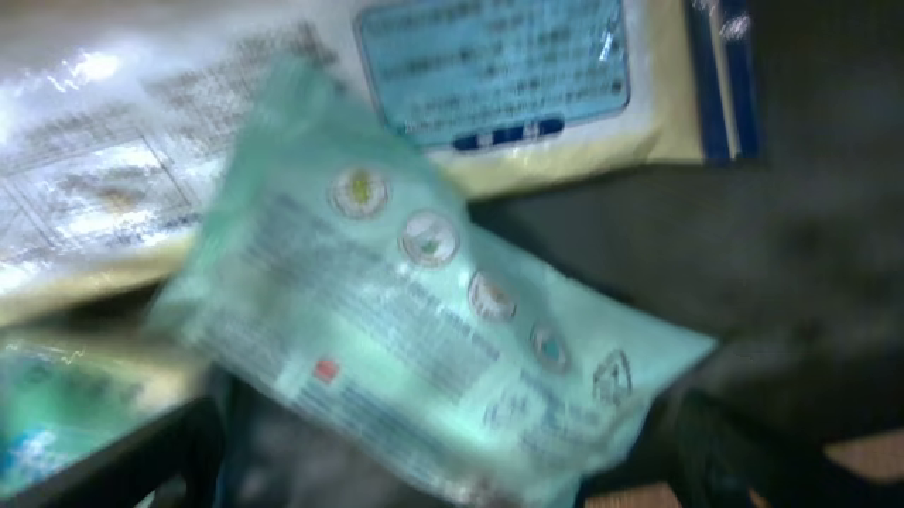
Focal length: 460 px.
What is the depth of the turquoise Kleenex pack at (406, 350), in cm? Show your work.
True size ≈ 6.3 cm
Edge pixels: (353, 439), (480, 230)
Size in pixels = sqrt((480 - 353)^2 + (439 - 230)^2) = 245 px
Distance from the camera = focal length * true size / size in pixels = 460 * 6.3 / 245 = 11.8 cm
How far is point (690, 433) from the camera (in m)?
0.09
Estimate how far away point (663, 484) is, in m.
0.14
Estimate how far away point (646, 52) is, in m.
0.11
